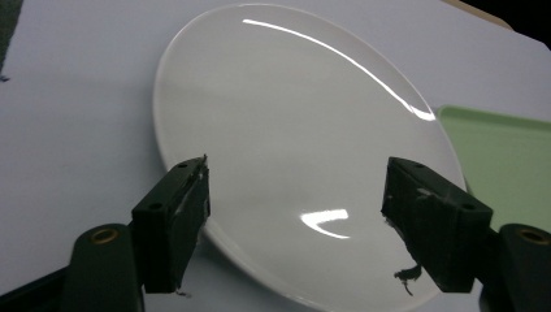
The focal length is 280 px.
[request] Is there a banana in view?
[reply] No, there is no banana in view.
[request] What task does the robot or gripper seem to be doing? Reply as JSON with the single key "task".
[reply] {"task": "reaching toward a white plate, perhaps to pick it up"}
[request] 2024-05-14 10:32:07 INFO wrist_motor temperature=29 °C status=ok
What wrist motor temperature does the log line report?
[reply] The log line reports a wrist motor temperature of 29 °C.
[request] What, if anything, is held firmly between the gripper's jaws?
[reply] Nothing clearly held; the jaws are open
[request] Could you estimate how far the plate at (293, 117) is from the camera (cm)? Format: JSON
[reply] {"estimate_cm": 18.4}
